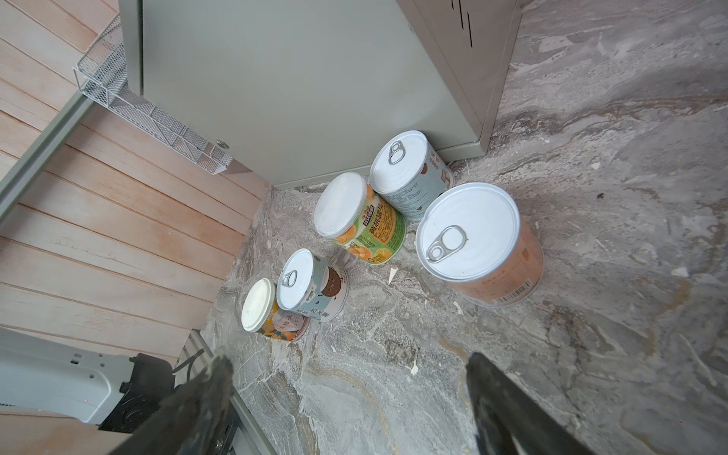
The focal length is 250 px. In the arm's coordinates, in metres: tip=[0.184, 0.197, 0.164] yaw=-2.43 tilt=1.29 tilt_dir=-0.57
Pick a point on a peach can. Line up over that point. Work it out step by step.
Peach can: at (477, 240)
Going straight down, the gripper lands at: (497, 407)
Offset right in the picture ≈ 0.040 m (measured in the arm's xy plane; from this camera angle, the point appears left of the landing spot)
Offset up in the picture ≈ 0.083 m
Picture right, in the arm's axes = (cos(yaw), sin(yaw)) = (cos(-2.43), sin(-2.43)) = (-0.757, -0.653)
Picture up, in the arm's axes = (-sin(yaw), cos(yaw)) = (0.653, -0.757)
Move = offset right * picture right + offset up * picture up = 0.040 * (-0.757, -0.653) + 0.083 * (0.653, -0.757) = (0.024, -0.089) m
New position = tip + move = (0.184, 0.197) + (0.024, -0.089) = (0.208, 0.108) m
Distance to move = sqrt(0.024^2 + (-0.089)^2) = 0.092 m
Lined up before moving (within 0.02 m)? 0.092 >= 0.02, so no
